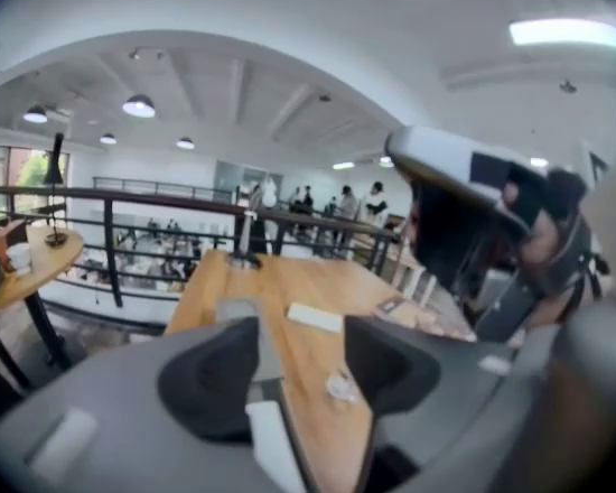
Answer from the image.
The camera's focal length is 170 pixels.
Tell me if the remote control at (320, 316) is farther away than the spot at pixel (298, 149). (yes/no)
Answer:
no
In this image, which is closer: the container at (239, 312) or the spot at pixel (421, 105)?
Answer:
the container at (239, 312)
I'd like to know the distance between the remote control at (320, 316) and the container at (239, 312). Give it in metres.
Answer:
0.25 m
Give me the range from the camera to the spot at pixel (162, 117). Give it in metres.
Answer:
3.57 m
What distance is there between the spot at pixel (298, 149) and the spot at pixel (158, 309)? Give it in metres.
Answer:
6.98 m
In three-dimensional space, how far apart are the spot at pixel (404, 298) and the spot at pixel (263, 143)? Give it in metres.
Answer:
6.87 m
Which is nearer to us in this shot, the spot at pixel (404, 298) or the spot at pixel (263, 143)?
Answer:
the spot at pixel (404, 298)
